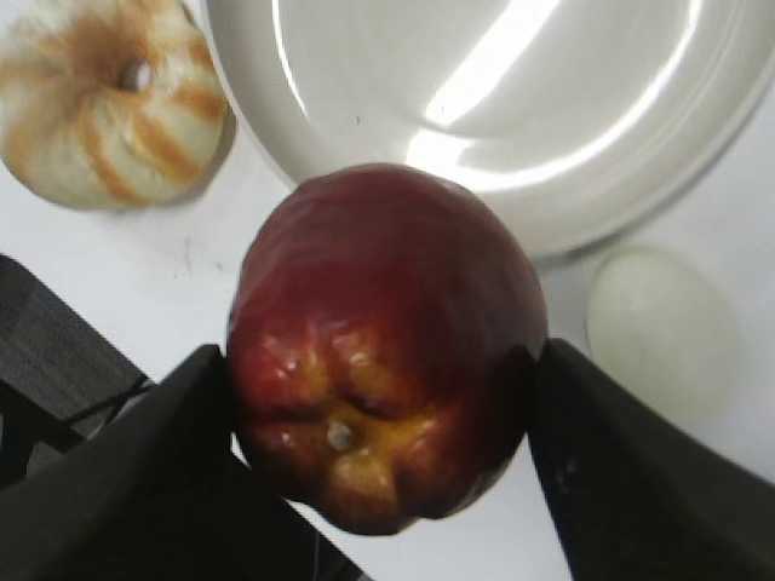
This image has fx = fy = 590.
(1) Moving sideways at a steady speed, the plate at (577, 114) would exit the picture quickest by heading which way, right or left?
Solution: Right
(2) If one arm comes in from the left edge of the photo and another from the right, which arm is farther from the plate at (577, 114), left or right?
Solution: Left
